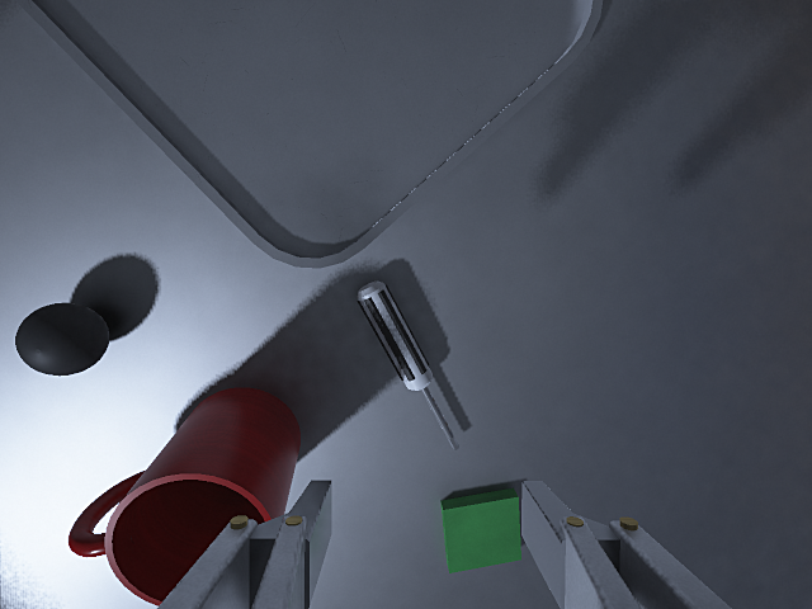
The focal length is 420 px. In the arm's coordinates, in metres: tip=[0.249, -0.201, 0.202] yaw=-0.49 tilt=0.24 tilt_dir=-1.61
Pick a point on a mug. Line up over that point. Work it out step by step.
Mug: at (194, 513)
Spot straight below the gripper: (394, 368)
Offset right in the picture ≈ -0.120 m
Offset up in the picture ≈ -0.072 m
Picture right, in the arm's axes = (cos(yaw), sin(yaw)) = (cos(-0.49), sin(-0.49)) = (0.882, -0.471)
Picture up, in the arm's axes = (-sin(yaw), cos(yaw)) = (0.471, 0.882)
Move = offset right × picture right + offset up × picture up = -0.120 × (0.882, -0.471) + (-0.072) × (0.471, 0.882) = (-0.140, -0.007) m
New position = tip + move = (0.249, -0.201) + (-0.140, -0.007) = (0.109, -0.208) m
Distance to move = √((-0.140)² + (-0.007)²) = 0.140 m
Lined up before moving (within 0.02 m)? 0.140 ≥ 0.02, so no
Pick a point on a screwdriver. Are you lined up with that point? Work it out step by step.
Screwdriver: at (400, 345)
Spot straight below the gripper: (394, 368)
Offset right in the picture ≈ 0.002 m
Offset up in the picture ≈ 0.022 m
Picture right, in the arm's axes = (cos(yaw), sin(yaw)) = (cos(-0.49), sin(-0.49)) = (0.882, -0.471)
Picture up, in the arm's axes = (-sin(yaw), cos(yaw)) = (0.471, 0.882)
Move = offset right × picture right + offset up × picture up = 0.002 × (0.882, -0.471) + 0.022 × (0.471, 0.882) = (0.012, 0.018) m
New position = tip + move = (0.249, -0.201) + (0.012, 0.018) = (0.261, -0.183) m
Distance to move = √(0.012² + 0.018²) = 0.022 m
Lined up (within 0.02 m)? 0.022 ≥ 0.02, so no
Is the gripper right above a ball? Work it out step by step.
Ball: at (62, 339)
Spot straight below the gripper: (394, 368)
Offset right in the picture ≈ -0.173 m
Offset up in the picture ≈ 0.037 m
Picture right, in the arm's axes = (cos(yaw), sin(yaw)) = (cos(-0.49), sin(-0.49)) = (0.882, -0.471)
Picture up, in the arm's axes = (-sin(yaw), cos(yaw)) = (0.471, 0.882)
Move = offset right × picture right + offset up × picture up = -0.173 × (0.882, -0.471) + 0.037 × (0.471, 0.882) = (-0.135, 0.114) m
New position = tip + move = (0.249, -0.201) + (-0.135, 0.114) = (0.114, -0.087) m
Distance to move = √((-0.135)² + 0.114²) = 0.177 m
Lined up (within 0.02 m)? 0.177 ≥ 0.02, so no
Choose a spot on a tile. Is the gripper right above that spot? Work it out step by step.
Tile: at (481, 529)
Spot straight below the gripper: (394, 368)
Offset right in the picture ≈ 0.063 m
Offset up in the picture ≈ -0.123 m
Picture right, in the arm's axes = (cos(yaw), sin(yaw)) = (cos(-0.49), sin(-0.49)) = (0.882, -0.471)
Picture up, in the arm's axes = (-sin(yaw), cos(yaw)) = (0.471, 0.882)
Move = offset right × picture right + offset up × picture up = 0.063 × (0.882, -0.471) + (-0.123) × (0.471, 0.882) = (-0.002, -0.138) m
New position = tip + move = (0.249, -0.201) + (-0.002, -0.138) = (0.247, -0.339) m
Distance to move = √((-0.002)² + (-0.138)²) = 0.138 m
Lined up (within 0.02 m)? 0.138 ≥ 0.02, so no
